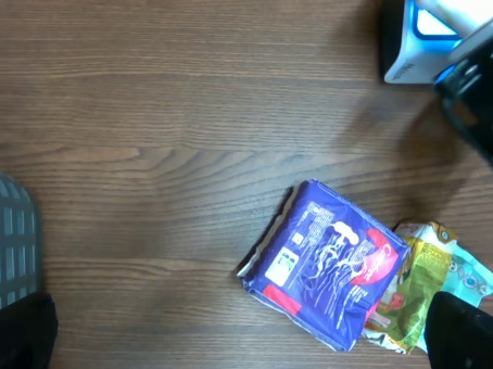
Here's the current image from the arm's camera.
Is the white squeeze tube @ (466, 8) located at the right of the gripper, in this picture? Return a boolean. -> true
Before grasping the purple packet @ (318, 270), does the gripper need to go left? Return a boolean. -> false
gripper cam: up or down to line up with the white squeeze tube @ (466, 8)? -> up
